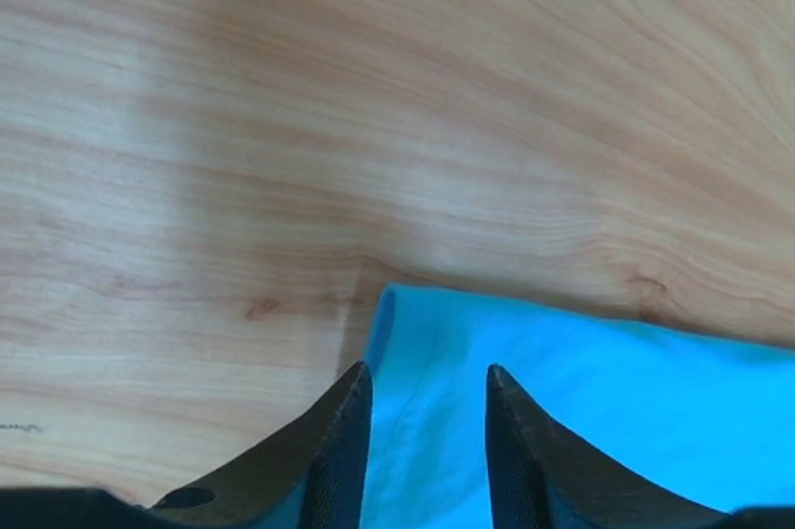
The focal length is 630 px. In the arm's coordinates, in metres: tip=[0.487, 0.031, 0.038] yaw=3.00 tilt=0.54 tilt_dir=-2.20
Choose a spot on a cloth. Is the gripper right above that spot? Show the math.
Cloth: at (735, 424)
Where the gripper would land: (408, 350)
Offset right in the picture ≈ 0.114 m
Offset up in the picture ≈ -0.043 m
Picture right, in the arm's axes = (cos(yaw), sin(yaw)) = (cos(3.00), sin(3.00)) = (-0.990, 0.141)
Picture up, in the arm's axes = (-sin(yaw), cos(yaw)) = (-0.141, -0.990)
Move = offset right × picture right + offset up × picture up = 0.114 × (-0.990, 0.141) + (-0.043) × (-0.141, -0.990) = (-0.107, 0.059) m
New position = tip + move = (0.487, 0.031) + (-0.107, 0.059) = (0.380, 0.090) m
Length of the move = √((-0.107)² + 0.059²) = 0.122 m
Lined up (within 0.02 m)? 0.122 ≥ 0.02, so no
